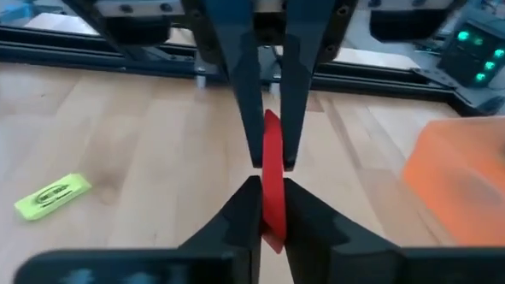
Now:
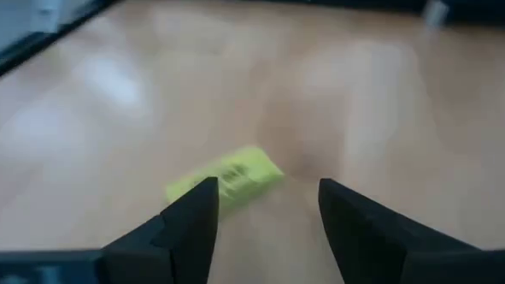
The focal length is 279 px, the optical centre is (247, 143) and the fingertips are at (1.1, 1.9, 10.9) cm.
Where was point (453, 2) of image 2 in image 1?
[208, 75]
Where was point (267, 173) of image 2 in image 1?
[82, 186]
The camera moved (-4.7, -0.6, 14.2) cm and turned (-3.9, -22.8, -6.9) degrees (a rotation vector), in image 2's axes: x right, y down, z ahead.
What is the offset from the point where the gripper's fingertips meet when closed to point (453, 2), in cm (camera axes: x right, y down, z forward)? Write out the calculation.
Same point in image 1: (208, 75)
Lens distortion: small
With the camera's turn undone = (208, 75) rotated by (3.9, 22.8, 6.9) degrees = (331, 54)
Parallax in x = 331 − 453 = -122 px
Pixels from centre = 331 − 247 = 84 px
Depth = (focal length × move right − pixels from centre × move ahead) / parallax = (279 × (-4.7) − 84 × 14.2) / (-122) = (-1311.3 − 1192.8) / (-122) = -2504.1 / (-122) = 20.5 cm
Right of the camera ≈ 15.4 cm
Down from the camera ≈ -10.5 cm
From the fingertips = (right, down, depth) − fingertips = (15.4, -10.5, 20.5) − (1.1, 1.9, 10.9) = (14.3, -12.4, 9.6) cm
Would the fingertips close on that exact spot? no
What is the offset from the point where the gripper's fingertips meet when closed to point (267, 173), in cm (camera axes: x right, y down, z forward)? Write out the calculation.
Same point in image 1: (82, 186)
Lens distortion: small
With the camera's turn undone = (82, 186) rotated by (3.9, 22.8, 6.9) degrees = (207, 151)
Parallax in x = 207 − 267 = -60 px
Pixels from centre = 207 − 247 = -40 px
Depth = (focal length × move right − pixels from centre × move ahead) / parallax = (279 × (-4.7) − (-40) × 14.2) / (-60) = (-1311.3 − (-568)) / (-60) = -743.3 / (-60) = 12.4 cm
Right of the camera = (x − centre x) × depth / focal length = (267 − 247) × 12.4 / 279 = 0.9 cm
Down from the camera = (y − centre y) × depth / focal length = (173 − 143) × 12.4 / 279 = 1.3 cm
From the fingertips = (right, down, depth) − fingertips = (0.9, 1.3, 12.4) − (1.1, 1.9, 10.9) = (-0.2, -0.6, 1.5) cm
Would the fingertips close on that exact spot? no
